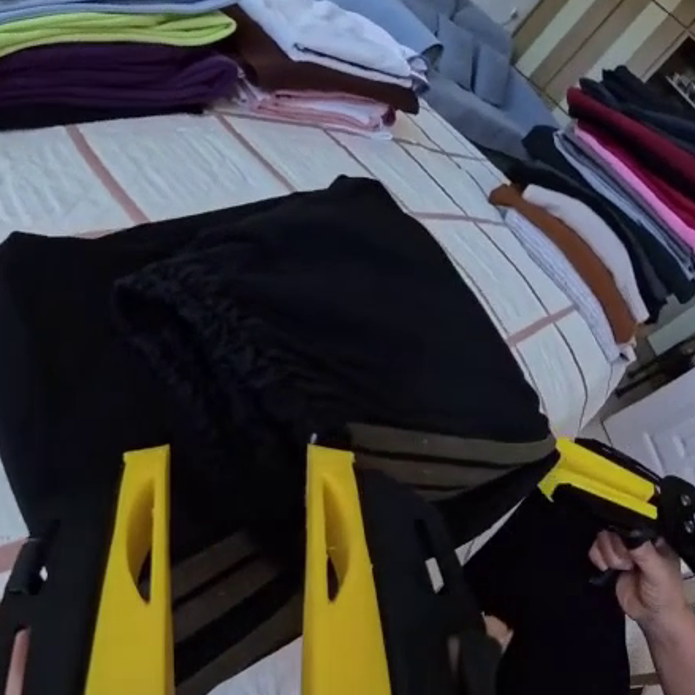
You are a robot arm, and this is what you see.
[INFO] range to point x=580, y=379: 88.8 cm
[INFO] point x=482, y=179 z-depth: 127.9 cm
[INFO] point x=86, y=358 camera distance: 25.5 cm
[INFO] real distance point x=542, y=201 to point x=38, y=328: 113.0 cm
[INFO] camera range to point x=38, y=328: 24.6 cm
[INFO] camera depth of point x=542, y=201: 107.1 cm
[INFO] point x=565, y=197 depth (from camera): 102.4 cm
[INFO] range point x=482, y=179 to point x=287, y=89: 73.8 cm
